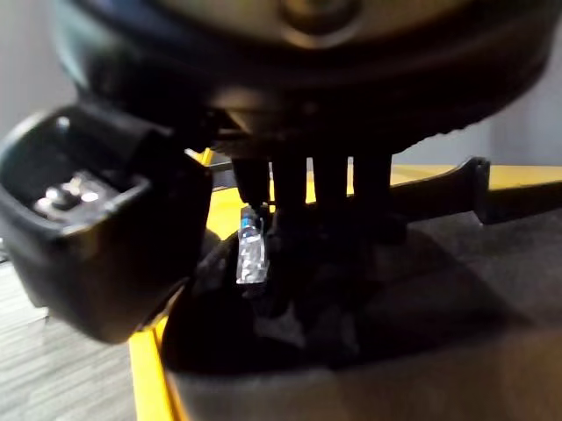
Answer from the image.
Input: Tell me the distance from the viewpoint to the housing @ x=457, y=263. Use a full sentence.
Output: From the viewpoint of this photo, the housing @ x=457, y=263 is 16.8 cm away.
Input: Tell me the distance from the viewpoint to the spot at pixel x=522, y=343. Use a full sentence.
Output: From the viewpoint of this photo, the spot at pixel x=522, y=343 is 11.8 cm away.
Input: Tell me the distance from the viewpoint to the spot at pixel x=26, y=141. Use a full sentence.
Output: From the viewpoint of this photo, the spot at pixel x=26, y=141 is 6.2 cm away.
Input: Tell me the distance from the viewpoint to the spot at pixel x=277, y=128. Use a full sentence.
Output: From the viewpoint of this photo, the spot at pixel x=277, y=128 is 6.4 cm away.
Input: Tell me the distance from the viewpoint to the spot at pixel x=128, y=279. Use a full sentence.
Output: From the viewpoint of this photo, the spot at pixel x=128, y=279 is 6.6 cm away.
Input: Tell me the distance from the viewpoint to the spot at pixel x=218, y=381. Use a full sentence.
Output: From the viewpoint of this photo, the spot at pixel x=218, y=381 is 9.0 cm away.
